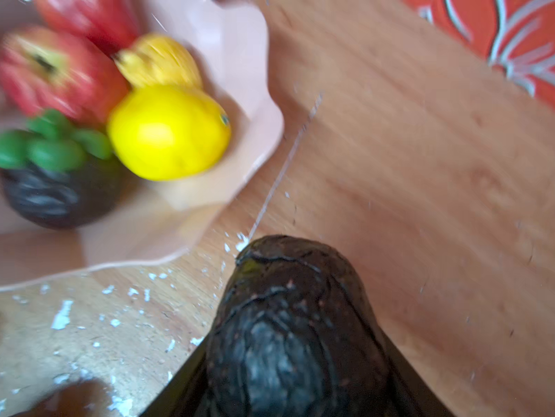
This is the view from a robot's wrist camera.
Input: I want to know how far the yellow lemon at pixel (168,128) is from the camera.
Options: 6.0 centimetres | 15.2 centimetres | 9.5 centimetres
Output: 15.2 centimetres
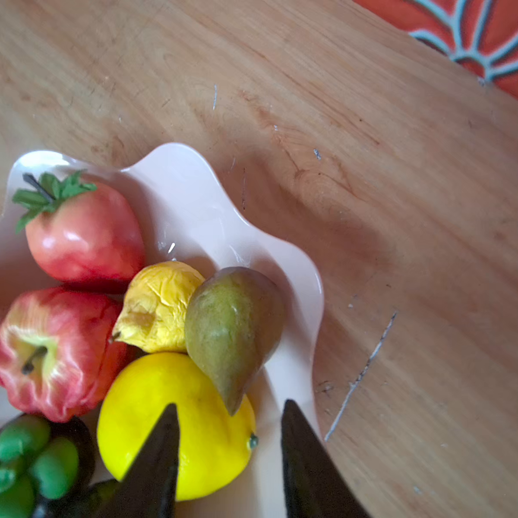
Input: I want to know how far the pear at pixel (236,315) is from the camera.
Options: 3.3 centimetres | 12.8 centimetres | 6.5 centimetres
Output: 12.8 centimetres
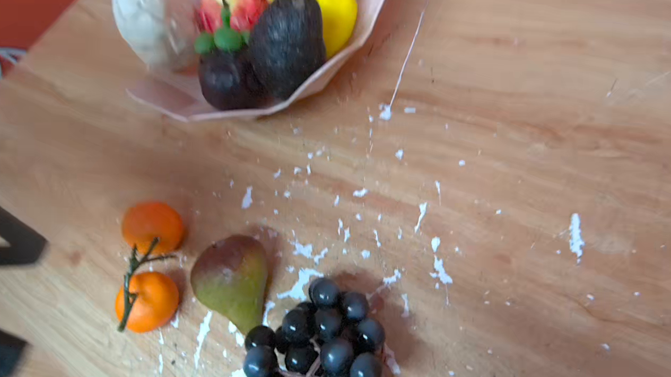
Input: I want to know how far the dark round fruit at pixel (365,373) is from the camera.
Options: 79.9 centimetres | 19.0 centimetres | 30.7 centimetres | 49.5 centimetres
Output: 19.0 centimetres
